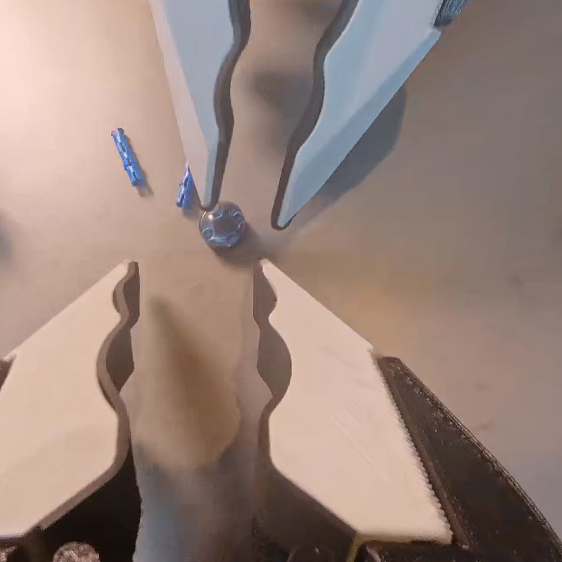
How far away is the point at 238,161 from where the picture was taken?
16.9 centimetres

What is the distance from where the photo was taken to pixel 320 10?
0.19 meters

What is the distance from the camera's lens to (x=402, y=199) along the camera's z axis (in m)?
0.17

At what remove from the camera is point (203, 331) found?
0.15 metres

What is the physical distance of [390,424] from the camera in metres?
0.08

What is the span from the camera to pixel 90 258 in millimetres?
157

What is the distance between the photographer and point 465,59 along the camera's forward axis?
18.2 centimetres

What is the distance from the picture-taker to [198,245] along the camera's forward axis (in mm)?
160

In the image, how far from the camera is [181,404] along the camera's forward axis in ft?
0.47
